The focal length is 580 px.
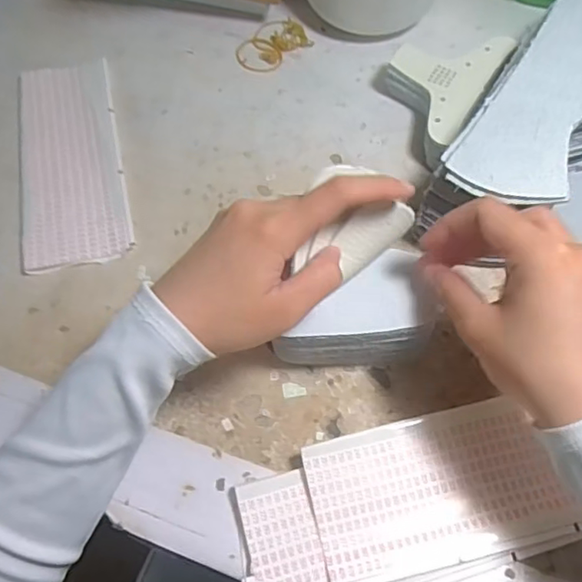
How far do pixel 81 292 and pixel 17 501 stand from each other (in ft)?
0.51

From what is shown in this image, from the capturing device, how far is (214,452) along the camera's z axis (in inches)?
13.83

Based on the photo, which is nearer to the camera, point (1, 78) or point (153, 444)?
point (153, 444)

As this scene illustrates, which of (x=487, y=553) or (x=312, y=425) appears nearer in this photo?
(x=487, y=553)

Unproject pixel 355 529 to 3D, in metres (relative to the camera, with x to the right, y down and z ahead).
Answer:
(0.036, 0.131, 0.321)

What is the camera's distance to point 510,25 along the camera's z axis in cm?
52.6

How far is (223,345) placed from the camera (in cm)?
28.9

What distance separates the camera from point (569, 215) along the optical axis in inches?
16.38

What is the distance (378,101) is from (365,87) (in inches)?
0.78

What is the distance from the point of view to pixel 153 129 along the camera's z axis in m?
0.47

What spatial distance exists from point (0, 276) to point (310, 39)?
329mm

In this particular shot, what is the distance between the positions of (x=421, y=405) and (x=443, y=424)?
0.087 feet

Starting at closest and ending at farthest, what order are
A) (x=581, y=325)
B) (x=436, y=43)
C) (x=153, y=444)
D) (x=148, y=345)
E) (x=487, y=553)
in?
(x=581, y=325)
(x=148, y=345)
(x=487, y=553)
(x=153, y=444)
(x=436, y=43)

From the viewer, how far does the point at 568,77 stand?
0.38 m

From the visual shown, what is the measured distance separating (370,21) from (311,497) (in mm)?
388

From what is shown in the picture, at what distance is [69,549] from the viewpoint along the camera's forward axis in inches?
12.49

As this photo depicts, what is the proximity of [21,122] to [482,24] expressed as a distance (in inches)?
16.37

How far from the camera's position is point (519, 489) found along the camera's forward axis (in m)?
0.33

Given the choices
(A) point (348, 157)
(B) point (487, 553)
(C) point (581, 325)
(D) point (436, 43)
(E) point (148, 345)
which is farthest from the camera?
(D) point (436, 43)

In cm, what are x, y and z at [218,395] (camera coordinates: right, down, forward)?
(-4.6, 6.6, 36.9)

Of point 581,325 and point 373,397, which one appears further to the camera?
point 373,397

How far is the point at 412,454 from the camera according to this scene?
336mm

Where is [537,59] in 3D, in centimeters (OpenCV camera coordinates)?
(16.7, -15.7, 39.1)
